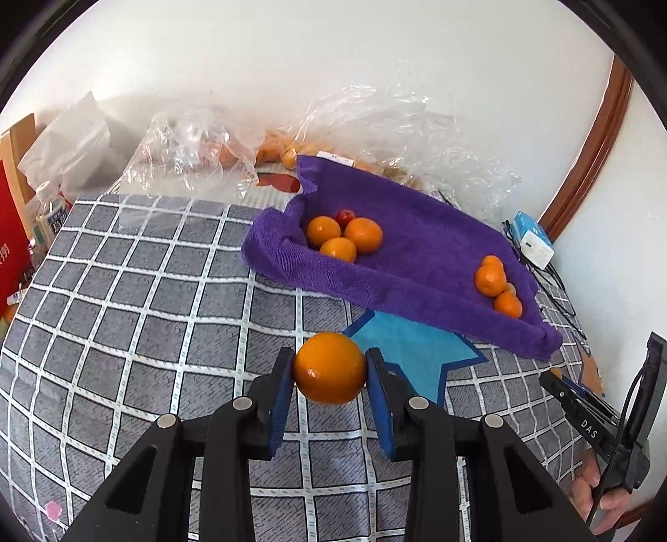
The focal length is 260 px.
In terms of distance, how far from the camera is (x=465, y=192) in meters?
0.42

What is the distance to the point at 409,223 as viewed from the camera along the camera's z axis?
0.34m

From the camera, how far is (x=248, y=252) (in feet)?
0.67

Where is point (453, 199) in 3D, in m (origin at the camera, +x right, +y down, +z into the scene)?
(0.209, -0.151, 0.376)

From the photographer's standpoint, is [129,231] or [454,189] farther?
[454,189]

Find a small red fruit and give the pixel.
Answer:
(346, 216)

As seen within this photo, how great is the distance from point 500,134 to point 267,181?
0.49 m

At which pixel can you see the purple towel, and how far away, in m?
[416,259], 0.287 m

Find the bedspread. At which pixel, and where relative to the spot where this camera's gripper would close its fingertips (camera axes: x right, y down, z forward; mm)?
(126, 312), offset (-159, -17, 23)

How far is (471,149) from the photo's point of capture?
0.37 metres

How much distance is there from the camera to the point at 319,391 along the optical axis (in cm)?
10.1

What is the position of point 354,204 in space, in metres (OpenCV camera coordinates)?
(0.033, -0.113, 0.327)

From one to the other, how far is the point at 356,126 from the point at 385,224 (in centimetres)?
19.0

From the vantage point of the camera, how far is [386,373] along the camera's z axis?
9.4cm

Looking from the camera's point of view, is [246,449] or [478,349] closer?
[246,449]

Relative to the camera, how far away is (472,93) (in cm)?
32.5

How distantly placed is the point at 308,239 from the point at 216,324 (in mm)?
117

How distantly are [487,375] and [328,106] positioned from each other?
0.43m

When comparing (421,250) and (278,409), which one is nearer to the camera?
(278,409)

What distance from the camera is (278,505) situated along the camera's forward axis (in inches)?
4.21
